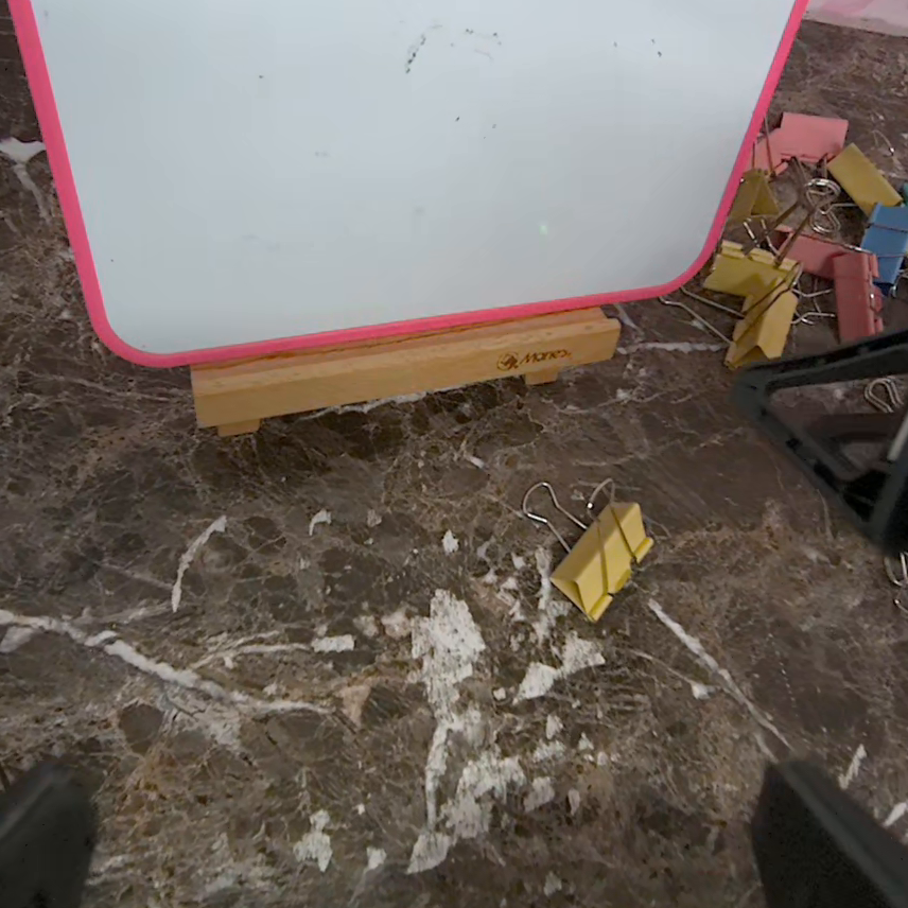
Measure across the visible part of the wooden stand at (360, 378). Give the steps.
Physical size ≈ 18.6 cm
Edge pixels: (194, 403), (617, 341)
Apparent size = √((617 - 194)² + (403 - 341)²) = 428 px
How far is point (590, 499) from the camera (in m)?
0.36
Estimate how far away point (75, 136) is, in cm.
22.2
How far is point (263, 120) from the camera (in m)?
0.24
